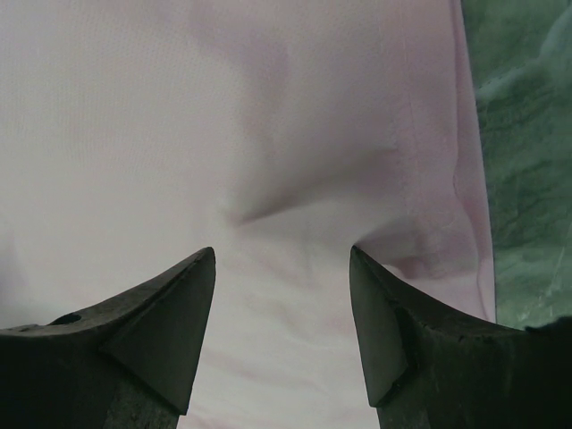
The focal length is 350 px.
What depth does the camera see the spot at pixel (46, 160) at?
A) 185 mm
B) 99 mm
A) 185 mm
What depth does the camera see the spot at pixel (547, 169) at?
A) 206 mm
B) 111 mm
B) 111 mm
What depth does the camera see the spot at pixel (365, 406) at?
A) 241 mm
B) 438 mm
A) 241 mm
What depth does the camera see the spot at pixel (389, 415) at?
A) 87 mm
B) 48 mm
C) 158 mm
A) 87 mm
